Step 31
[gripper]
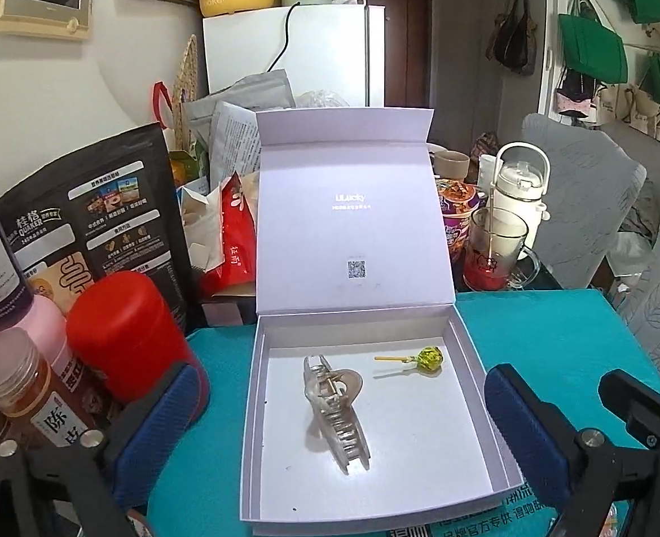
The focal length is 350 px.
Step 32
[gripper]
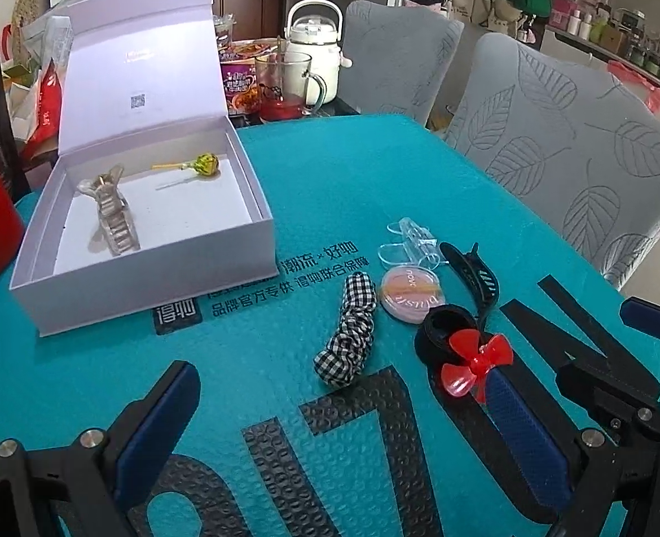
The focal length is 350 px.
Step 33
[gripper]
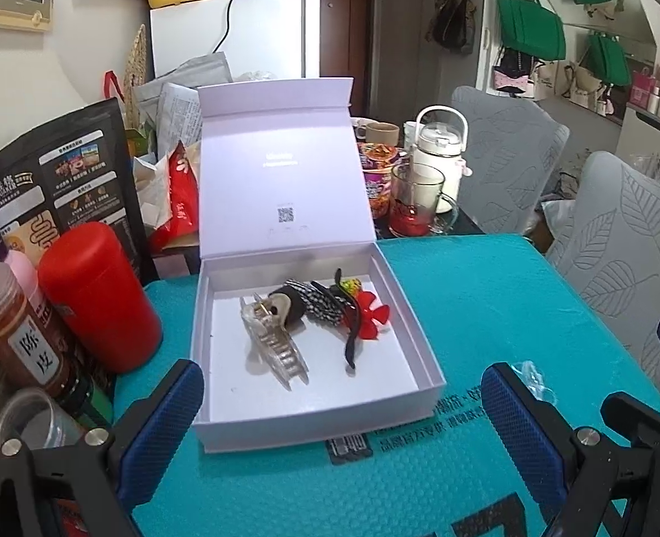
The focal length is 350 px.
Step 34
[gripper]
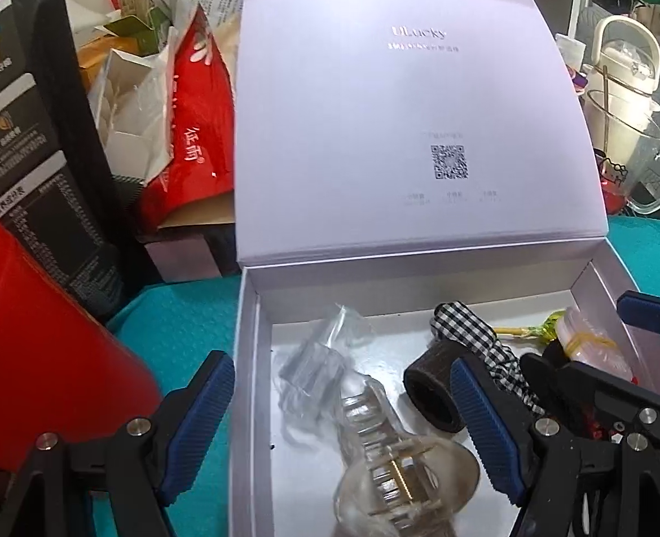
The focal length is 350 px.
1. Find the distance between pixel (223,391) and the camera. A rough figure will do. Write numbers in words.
ten centimetres
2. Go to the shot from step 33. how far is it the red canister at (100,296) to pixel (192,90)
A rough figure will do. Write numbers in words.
forty centimetres
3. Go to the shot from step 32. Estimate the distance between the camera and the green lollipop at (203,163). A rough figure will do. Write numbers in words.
thirty-six centimetres
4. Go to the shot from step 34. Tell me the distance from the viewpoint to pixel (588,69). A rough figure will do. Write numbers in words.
twenty-six centimetres
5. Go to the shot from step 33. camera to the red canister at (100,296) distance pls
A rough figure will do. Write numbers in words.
twenty-eight centimetres
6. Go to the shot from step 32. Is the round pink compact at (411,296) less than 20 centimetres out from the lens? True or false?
false
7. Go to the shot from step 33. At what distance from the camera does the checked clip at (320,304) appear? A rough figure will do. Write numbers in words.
thirty-nine centimetres
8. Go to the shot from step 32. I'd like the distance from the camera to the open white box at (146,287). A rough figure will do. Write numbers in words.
twenty-three centimetres
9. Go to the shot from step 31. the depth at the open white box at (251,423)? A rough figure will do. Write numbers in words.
twenty-eight centimetres
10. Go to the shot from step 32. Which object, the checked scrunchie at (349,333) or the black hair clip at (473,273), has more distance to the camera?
the black hair clip
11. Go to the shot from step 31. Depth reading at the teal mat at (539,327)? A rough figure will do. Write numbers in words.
forty centimetres
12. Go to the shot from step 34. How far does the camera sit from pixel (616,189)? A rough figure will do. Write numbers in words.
twenty-three centimetres
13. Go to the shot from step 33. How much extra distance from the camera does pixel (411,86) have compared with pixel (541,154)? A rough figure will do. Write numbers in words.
two hundred seventeen centimetres
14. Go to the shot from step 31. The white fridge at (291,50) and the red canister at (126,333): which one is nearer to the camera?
the red canister
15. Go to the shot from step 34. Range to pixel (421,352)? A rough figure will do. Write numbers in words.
nineteen centimetres
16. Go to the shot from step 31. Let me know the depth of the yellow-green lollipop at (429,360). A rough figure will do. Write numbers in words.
thirty-five centimetres
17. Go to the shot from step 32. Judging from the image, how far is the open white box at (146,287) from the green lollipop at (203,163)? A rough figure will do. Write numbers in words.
eighteen centimetres
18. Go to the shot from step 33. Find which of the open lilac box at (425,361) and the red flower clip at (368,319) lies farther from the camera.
the red flower clip
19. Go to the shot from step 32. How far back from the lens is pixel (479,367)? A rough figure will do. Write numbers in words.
twenty centimetres
